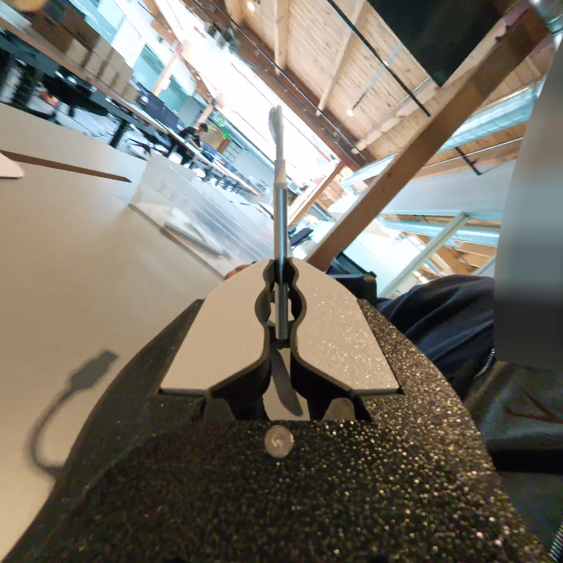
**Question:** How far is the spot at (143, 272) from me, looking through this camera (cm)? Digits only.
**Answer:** 30.1

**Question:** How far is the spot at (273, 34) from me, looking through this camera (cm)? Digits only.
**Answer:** 474.4

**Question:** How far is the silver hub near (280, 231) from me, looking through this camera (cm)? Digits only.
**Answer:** 12.3

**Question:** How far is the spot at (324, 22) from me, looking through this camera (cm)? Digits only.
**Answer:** 357.7

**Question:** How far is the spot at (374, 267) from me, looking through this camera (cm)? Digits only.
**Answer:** 392.5

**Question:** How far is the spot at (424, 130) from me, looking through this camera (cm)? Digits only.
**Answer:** 164.6

